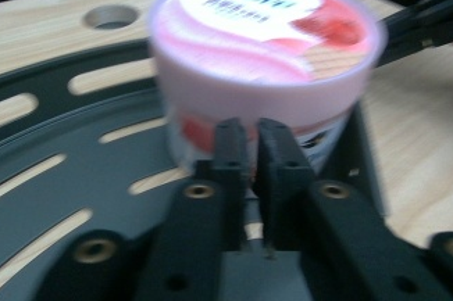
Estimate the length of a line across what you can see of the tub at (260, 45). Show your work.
Physical size ≈ 8.0 cm
Edge pixels: (156, 68), (370, 73)
Size in pixels = √((370 − 156)² + (73 − 68)²) = 214 px
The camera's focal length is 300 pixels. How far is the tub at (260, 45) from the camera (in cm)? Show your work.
Distance = focal length × physical size ÷ size in pixels = 300 × 8.0 ÷ 214 = 11.2 cm
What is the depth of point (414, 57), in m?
0.243
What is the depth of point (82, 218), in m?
0.140
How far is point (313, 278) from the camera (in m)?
0.069
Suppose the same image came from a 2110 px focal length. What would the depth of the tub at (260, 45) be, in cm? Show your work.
Distance = focal length × physical size ÷ size in pixels = 2110 × 8.0 ÷ 214 = 78.9 cm
